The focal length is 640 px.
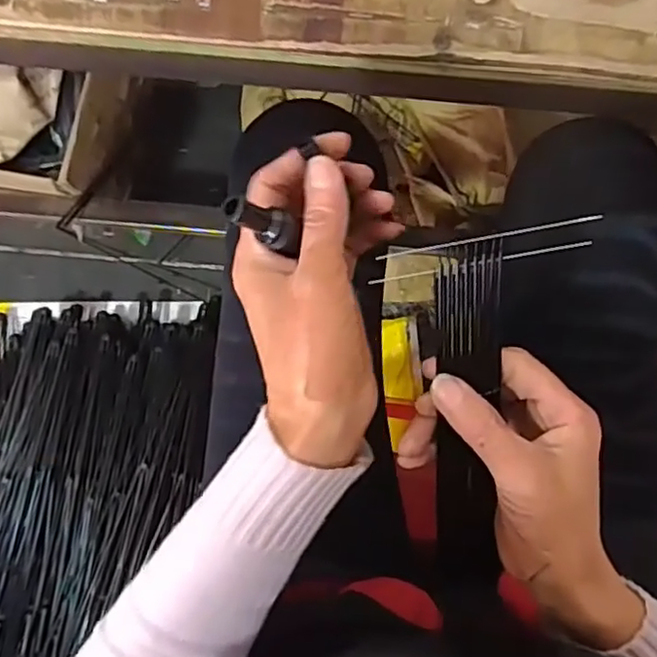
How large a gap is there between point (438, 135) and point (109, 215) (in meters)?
0.503

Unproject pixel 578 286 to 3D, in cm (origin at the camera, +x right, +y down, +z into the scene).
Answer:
(15.8, -2.6, 38.4)

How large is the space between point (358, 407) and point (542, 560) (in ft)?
0.366

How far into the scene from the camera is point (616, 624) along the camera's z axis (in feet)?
0.954

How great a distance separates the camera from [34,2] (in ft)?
1.152

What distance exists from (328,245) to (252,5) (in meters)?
0.146

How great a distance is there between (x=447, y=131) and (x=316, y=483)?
0.787 m

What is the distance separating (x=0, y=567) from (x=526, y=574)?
91.1cm

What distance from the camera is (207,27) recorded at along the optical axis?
1.133ft

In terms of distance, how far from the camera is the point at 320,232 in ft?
0.976

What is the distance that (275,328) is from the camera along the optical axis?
0.951 feet

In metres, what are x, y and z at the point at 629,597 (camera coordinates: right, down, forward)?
(0.149, 0.131, 0.299)

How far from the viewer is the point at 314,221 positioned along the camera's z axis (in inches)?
11.82

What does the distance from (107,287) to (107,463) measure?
28.8cm

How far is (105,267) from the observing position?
1091mm

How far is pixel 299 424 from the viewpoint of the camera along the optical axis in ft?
0.932

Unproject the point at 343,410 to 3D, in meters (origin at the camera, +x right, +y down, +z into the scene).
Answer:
(0.009, 0.037, 0.289)

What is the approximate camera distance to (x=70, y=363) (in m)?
0.988
